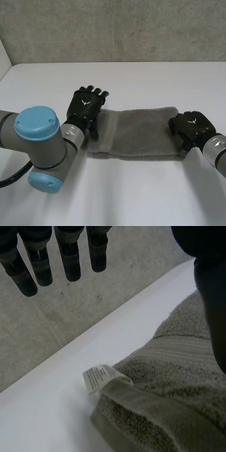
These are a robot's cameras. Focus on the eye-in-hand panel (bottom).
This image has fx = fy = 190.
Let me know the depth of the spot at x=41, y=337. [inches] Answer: 23.0 inches
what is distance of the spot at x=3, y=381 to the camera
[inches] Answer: 20.9 inches
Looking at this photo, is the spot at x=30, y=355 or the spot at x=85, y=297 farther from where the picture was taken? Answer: The spot at x=85, y=297
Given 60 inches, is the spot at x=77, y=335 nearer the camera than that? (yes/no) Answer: Yes
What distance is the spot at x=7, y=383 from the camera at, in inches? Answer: 21.1 inches
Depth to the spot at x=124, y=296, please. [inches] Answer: 29.1 inches
